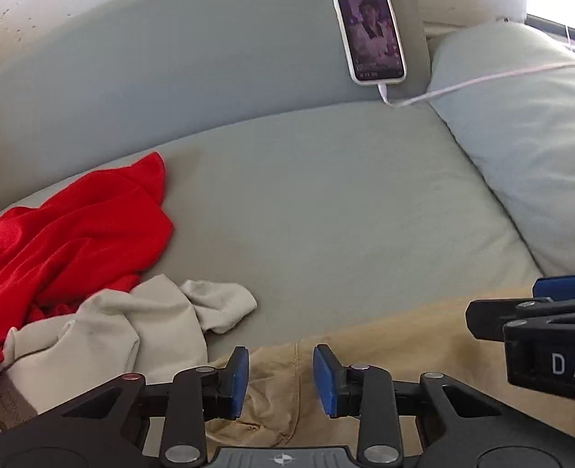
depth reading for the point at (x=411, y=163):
36 centimetres.
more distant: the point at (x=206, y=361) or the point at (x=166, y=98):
The point at (x=166, y=98).
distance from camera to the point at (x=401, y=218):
30 centimetres.
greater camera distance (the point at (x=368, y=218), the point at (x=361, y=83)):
The point at (x=361, y=83).
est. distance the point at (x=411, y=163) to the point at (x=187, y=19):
40 centimetres.
